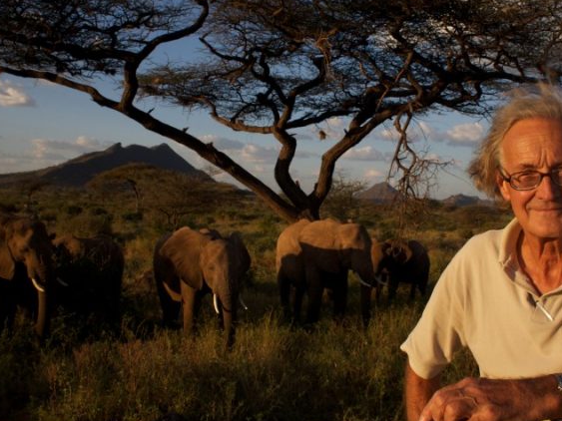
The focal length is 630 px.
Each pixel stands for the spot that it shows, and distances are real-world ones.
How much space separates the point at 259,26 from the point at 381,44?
2.12 meters

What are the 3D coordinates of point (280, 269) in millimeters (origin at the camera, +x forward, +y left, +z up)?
(10947, 15, -1032)

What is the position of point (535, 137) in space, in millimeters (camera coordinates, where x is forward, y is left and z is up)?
(2429, -997, 288)

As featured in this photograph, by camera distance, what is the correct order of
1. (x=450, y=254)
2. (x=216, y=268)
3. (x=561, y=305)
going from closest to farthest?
(x=561, y=305), (x=216, y=268), (x=450, y=254)

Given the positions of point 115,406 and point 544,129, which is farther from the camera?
point 115,406

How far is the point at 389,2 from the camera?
9252 mm

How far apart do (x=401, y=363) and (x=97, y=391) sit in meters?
2.92

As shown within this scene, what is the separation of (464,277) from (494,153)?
0.58m

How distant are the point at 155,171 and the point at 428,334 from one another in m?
28.2

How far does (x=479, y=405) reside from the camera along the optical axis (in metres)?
1.72

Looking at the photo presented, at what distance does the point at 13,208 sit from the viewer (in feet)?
80.4

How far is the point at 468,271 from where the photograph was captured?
255 centimetres

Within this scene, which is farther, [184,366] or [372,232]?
[372,232]

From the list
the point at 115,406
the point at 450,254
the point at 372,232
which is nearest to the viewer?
the point at 115,406

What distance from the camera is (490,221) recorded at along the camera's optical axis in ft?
119

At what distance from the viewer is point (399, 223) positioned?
8.00m

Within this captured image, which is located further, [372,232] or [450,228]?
[450,228]

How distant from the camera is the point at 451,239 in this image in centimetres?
2551

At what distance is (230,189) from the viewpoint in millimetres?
29633

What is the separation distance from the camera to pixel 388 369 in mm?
5947

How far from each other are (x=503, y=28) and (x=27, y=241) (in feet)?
24.1

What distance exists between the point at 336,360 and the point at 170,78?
27.4 feet

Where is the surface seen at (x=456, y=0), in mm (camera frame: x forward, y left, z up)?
(9011, -2533, 3029)
